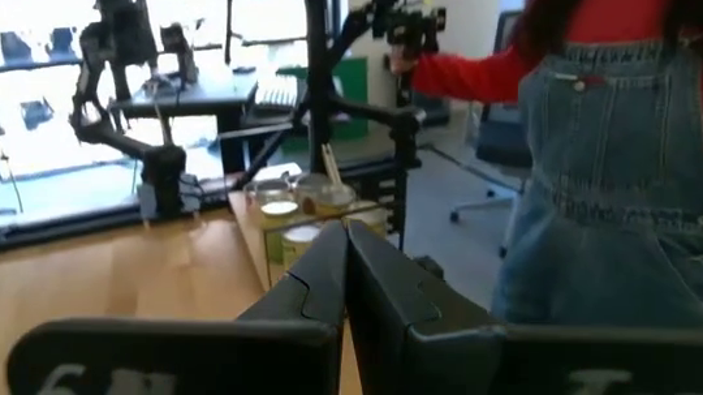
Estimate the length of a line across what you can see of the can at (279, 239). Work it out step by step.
Real span: about 9.9 cm
Edge pixels: (279, 201), (279, 262)
Span in the image = 262 - 201 = 61 px
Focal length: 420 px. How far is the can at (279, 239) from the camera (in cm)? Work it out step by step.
Distance from the camera = focal length * real span / span in the image = 420 * 9.9 / 61 = 68.2 cm
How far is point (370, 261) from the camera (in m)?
0.08
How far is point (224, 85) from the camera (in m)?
1.54
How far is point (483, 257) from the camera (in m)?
2.14
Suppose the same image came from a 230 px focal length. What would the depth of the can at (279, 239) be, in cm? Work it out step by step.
Distance from the camera = focal length * real span / span in the image = 230 * 9.9 / 61 = 37.3 cm
